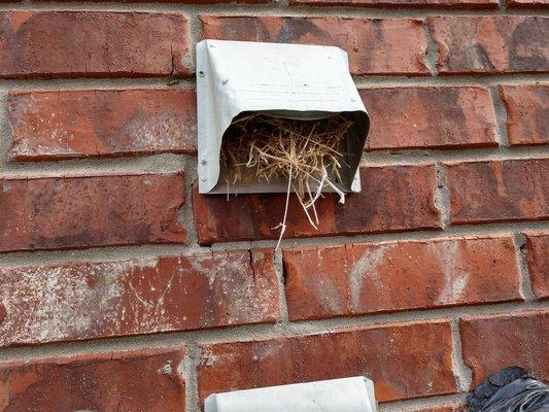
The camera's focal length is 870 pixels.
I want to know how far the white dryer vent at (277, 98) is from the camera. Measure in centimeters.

Roughly 78.1 cm from the viewpoint.

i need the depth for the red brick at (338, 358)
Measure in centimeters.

The red brick at (338, 358) sits about 83.7 cm away.

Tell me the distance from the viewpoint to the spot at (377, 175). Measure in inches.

34.7 in or so.

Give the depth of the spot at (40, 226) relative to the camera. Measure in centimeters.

That's 81.2 cm.

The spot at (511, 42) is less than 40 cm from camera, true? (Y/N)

N.

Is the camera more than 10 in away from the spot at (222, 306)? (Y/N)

Y.

